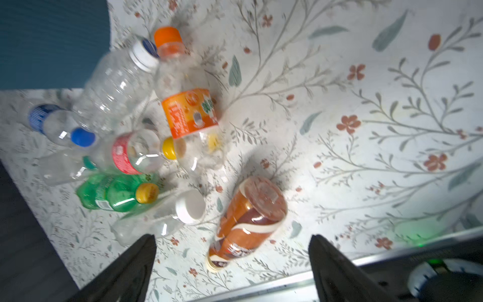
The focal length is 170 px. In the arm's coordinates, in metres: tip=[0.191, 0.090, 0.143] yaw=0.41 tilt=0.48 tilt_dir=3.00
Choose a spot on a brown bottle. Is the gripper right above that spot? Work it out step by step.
Brown bottle: at (255, 213)
Where the gripper would land: (273, 167)
Offset right in the picture: about -0.005 m
Offset up in the picture: about -0.026 m
Picture right, in the arm's axes = (cos(yaw), sin(yaw)) = (cos(0.41), sin(0.41)) = (0.917, 0.399)
Picture up, in the arm's axes = (-sin(yaw), cos(yaw)) = (-0.399, 0.917)
Move = offset right * picture right + offset up * picture up = -0.005 * (0.917, 0.399) + (-0.026) * (-0.399, 0.917) = (0.006, -0.026) m
New position = tip + move = (0.191, 0.090) + (0.006, -0.026) = (0.197, 0.064) m
Length of the move = sqrt(0.006^2 + (-0.026)^2) = 0.027 m
Lined up (within 0.02 m)? 0.027 >= 0.02, so no
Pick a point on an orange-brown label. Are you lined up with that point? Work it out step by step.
Orange-brown label: at (188, 107)
Where the gripper would land: (273, 167)
Offset right in the picture: about -0.082 m
Offset up in the picture: about 0.068 m
Picture right, in the arm's axes = (cos(yaw), sin(yaw)) = (cos(0.41), sin(0.41)) = (0.917, 0.399)
Picture up, in the arm's axes = (-sin(yaw), cos(yaw)) = (-0.399, 0.917)
Move = offset right * picture right + offset up * picture up = -0.082 * (0.917, 0.399) + 0.068 * (-0.399, 0.917) = (-0.102, 0.030) m
New position = tip + move = (0.191, 0.090) + (-0.102, 0.030) = (0.089, 0.120) m
Length of the move = sqrt((-0.102)^2 + 0.030^2) = 0.106 m
Lined up (within 0.02 m)? 0.106 >= 0.02, so no
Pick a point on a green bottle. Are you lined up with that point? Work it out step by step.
Green bottle: at (111, 193)
Where the gripper would land: (273, 167)
Offset right in the picture: about -0.236 m
Offset up in the picture: about -0.054 m
Picture right, in the arm's axes = (cos(yaw), sin(yaw)) = (cos(0.41), sin(0.41)) = (0.917, 0.399)
Picture up, in the arm's axes = (-sin(yaw), cos(yaw)) = (-0.399, 0.917)
Move = offset right * picture right + offset up * picture up = -0.236 * (0.917, 0.399) + (-0.054) * (-0.399, 0.917) = (-0.195, -0.144) m
New position = tip + move = (0.191, 0.090) + (-0.195, -0.144) = (-0.004, -0.054) m
Length of the move = sqrt((-0.195)^2 + (-0.144)^2) = 0.242 m
Lined up (within 0.02 m)? 0.242 >= 0.02, so no
